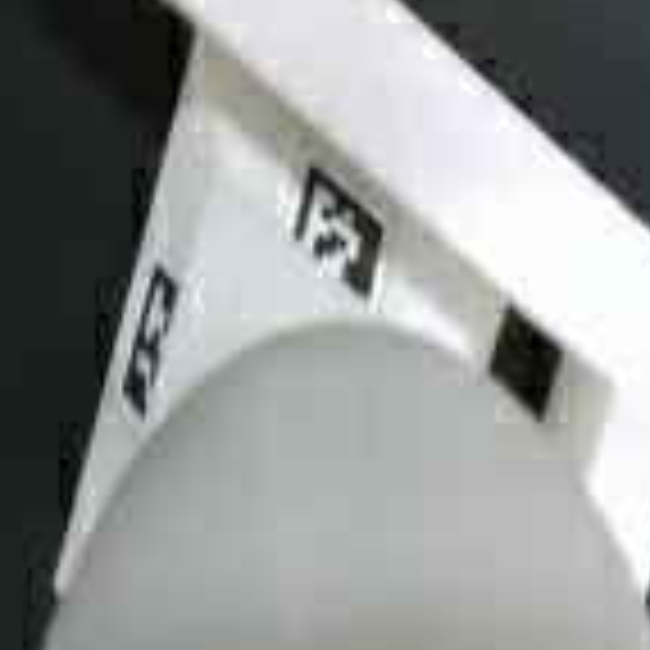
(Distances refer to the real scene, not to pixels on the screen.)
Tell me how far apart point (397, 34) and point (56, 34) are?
8.6 cm

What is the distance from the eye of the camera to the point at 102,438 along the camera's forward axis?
0.578 ft

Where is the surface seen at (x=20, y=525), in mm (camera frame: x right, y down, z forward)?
(-80, 30, 185)

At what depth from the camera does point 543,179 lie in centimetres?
16.0

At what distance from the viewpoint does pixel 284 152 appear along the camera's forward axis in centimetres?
17.2

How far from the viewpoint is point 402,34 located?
0.155 metres

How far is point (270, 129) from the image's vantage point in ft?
0.563

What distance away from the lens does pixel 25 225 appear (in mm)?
180

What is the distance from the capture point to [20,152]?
17.9cm

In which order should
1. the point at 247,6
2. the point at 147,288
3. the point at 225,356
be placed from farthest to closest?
the point at 147,288
the point at 247,6
the point at 225,356

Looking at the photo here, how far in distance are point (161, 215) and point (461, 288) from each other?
0.074 meters

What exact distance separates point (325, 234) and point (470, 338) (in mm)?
39

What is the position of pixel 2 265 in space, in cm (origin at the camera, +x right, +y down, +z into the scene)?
(-8.3, -0.9, 18.1)

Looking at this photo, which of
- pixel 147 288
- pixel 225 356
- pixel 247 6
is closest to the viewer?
pixel 225 356

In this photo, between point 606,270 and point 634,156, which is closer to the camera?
point 606,270

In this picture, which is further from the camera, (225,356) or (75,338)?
(75,338)

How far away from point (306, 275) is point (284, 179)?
4.8cm

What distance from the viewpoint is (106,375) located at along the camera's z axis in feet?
0.605

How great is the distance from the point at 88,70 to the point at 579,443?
0.129 metres

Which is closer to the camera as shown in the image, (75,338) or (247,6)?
(247,6)

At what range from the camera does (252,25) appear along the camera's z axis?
0.500 ft

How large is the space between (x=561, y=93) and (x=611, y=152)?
0.016 m

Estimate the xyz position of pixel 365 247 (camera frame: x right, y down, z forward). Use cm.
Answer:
(1.0, -1.0, 17.3)
